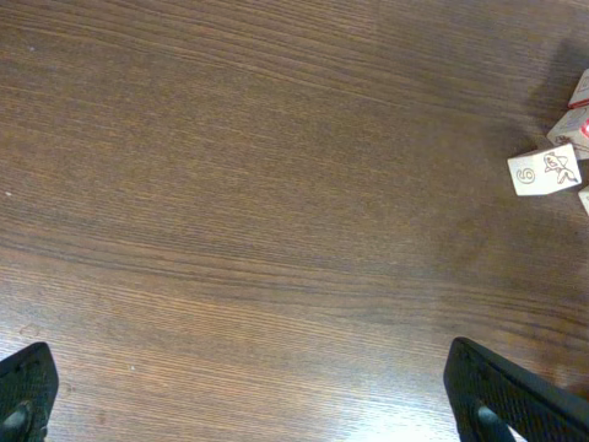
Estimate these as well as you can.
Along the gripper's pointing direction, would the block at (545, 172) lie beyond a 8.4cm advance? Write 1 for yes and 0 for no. 1
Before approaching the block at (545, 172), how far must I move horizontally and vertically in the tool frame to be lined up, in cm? 21.3 to the right, then 2.2 down
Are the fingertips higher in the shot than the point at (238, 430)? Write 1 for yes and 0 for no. 1
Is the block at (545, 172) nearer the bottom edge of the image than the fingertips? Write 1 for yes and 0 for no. 0
